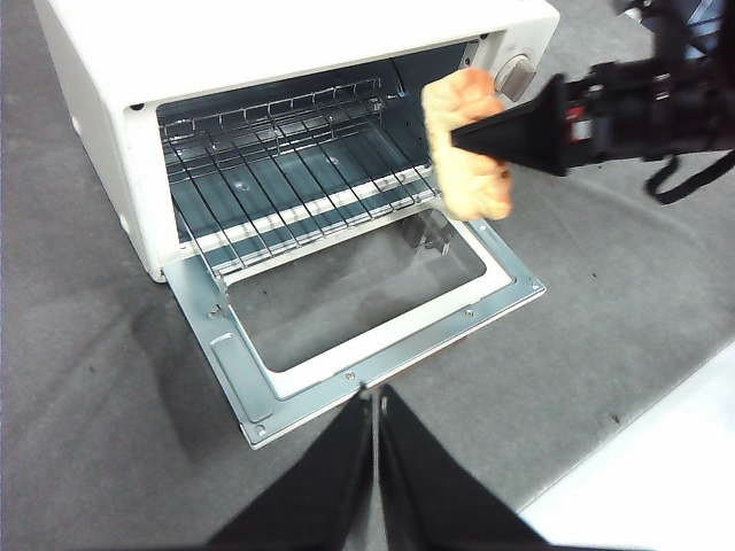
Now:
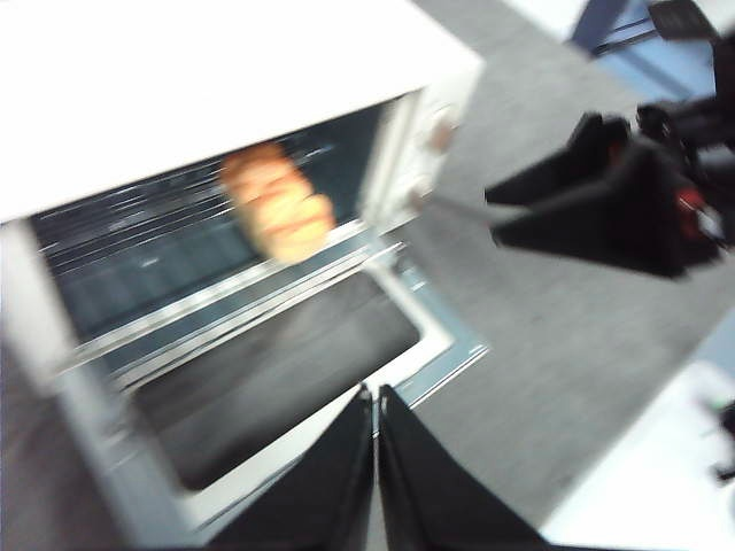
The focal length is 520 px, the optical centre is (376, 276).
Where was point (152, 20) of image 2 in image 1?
out of view
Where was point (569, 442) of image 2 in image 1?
[619, 385]
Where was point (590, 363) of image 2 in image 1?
[646, 319]
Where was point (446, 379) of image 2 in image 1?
[506, 309]
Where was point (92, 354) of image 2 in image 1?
[195, 250]
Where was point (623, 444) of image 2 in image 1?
[672, 394]
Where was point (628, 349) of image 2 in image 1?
[685, 311]
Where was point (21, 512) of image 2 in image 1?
[125, 377]
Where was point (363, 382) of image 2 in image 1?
[429, 303]
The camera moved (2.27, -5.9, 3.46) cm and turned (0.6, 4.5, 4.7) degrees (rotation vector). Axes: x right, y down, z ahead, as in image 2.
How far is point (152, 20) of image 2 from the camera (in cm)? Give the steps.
Same point in image 1: out of view, so can't triangulate
Depth by eye ≈ 35.0 cm
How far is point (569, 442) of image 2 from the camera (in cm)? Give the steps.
Same point in image 1: (619, 385)
Lens distortion: small
With the camera's turn undone = (619, 385) rotated by (-0.6, -4.5, -4.7) degrees = (579, 369)
Shift in y = 369 − 442 = -73 px
Pixels from centre = 369 − 276 = 93 px
Depth = (focal length × move down − pixels from centre × move ahead) ÷ shift = (520 × (-5.9) − 93 × 3.46) ÷ (-73) = (-3068 − 321.78) ÷ (-73) = -3389.78 ÷ (-73) = 46.4 cm
